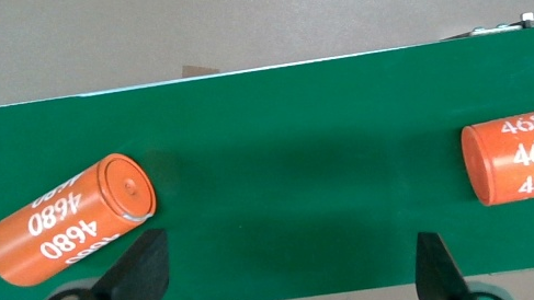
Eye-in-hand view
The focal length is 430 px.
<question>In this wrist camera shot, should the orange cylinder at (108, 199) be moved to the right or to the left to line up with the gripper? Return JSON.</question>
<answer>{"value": "right"}</answer>
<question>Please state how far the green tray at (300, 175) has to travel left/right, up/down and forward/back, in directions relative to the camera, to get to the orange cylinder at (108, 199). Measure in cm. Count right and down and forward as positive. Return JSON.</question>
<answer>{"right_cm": -10.7, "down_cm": 0.9, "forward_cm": -2.6}</answer>
